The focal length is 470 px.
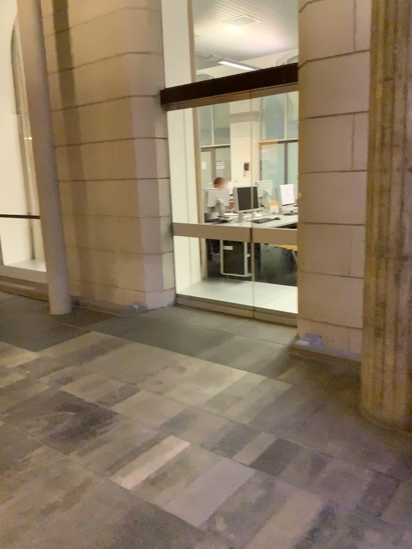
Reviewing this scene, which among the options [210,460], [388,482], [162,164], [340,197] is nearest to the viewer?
[388,482]

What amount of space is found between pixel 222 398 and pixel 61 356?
147 centimetres

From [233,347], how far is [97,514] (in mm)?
1959

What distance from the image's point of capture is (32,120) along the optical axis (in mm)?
4613

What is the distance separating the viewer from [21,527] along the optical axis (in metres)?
1.94

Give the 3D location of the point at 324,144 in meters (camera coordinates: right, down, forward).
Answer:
(0.87, -0.95, 3.46)

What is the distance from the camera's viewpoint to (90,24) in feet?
15.1

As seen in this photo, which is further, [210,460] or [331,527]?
[210,460]

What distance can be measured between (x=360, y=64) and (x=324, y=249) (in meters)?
1.31

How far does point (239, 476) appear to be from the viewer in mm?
2211

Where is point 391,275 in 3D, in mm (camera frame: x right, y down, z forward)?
(937, 7, 2401)

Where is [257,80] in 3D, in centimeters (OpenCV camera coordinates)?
(44, -166, 403)

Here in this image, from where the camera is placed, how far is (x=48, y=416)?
283cm

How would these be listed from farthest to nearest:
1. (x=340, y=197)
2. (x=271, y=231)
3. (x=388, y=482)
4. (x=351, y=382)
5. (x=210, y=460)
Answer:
(x=271, y=231) → (x=340, y=197) → (x=351, y=382) → (x=210, y=460) → (x=388, y=482)

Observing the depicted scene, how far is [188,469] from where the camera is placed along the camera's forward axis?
2.27 m

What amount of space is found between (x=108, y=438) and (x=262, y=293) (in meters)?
2.60

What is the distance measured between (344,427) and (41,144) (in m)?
3.79

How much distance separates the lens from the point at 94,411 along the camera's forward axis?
112 inches

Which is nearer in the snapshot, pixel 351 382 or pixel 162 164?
pixel 351 382

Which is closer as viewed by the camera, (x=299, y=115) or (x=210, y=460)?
(x=210, y=460)

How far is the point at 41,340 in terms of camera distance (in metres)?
4.11

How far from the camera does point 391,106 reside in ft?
7.32

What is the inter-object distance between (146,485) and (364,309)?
4.65 ft
